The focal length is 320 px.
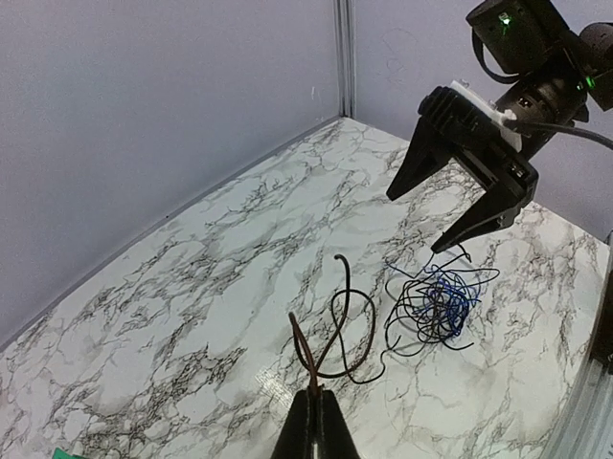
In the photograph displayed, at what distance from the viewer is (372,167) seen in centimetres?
64.1

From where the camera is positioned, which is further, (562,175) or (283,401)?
(562,175)

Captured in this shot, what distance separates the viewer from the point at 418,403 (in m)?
0.331

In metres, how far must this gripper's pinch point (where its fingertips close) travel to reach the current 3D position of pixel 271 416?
0.297

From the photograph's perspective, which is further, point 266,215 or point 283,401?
point 266,215

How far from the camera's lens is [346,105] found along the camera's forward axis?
830mm

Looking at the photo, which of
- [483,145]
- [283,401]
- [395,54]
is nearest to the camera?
[483,145]

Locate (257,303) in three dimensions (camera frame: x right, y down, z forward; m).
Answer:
(-0.079, 0.097, 0.449)

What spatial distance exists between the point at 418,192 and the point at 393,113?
0.286 metres

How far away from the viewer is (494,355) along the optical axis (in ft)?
1.166

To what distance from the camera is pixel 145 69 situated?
435mm

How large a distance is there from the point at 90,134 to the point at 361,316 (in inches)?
19.91

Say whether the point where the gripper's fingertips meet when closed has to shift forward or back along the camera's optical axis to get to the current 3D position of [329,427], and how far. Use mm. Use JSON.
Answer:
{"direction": "back", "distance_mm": 23}

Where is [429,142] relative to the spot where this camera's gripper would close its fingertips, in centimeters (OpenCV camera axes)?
(9.6, -13.1, 15.6)

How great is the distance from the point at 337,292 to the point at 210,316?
0.186 meters

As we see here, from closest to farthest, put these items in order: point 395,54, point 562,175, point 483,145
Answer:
point 483,145, point 562,175, point 395,54

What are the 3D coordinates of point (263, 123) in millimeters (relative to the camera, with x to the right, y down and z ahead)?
(-107, -248, 683)

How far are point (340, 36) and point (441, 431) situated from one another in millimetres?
813

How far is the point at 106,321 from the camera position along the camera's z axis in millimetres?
441

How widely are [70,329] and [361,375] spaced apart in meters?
0.480

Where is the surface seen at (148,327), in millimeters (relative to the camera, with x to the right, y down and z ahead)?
(-246, 138, 431)

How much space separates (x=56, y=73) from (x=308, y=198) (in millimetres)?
487

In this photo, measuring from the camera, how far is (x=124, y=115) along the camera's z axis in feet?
1.479

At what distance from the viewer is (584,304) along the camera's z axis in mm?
375

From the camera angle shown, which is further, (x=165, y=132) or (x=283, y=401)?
(x=165, y=132)

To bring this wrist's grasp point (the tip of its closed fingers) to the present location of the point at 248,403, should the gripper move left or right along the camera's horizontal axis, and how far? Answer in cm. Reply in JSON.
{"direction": "left", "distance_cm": 7.8}

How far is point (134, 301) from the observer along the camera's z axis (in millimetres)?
465
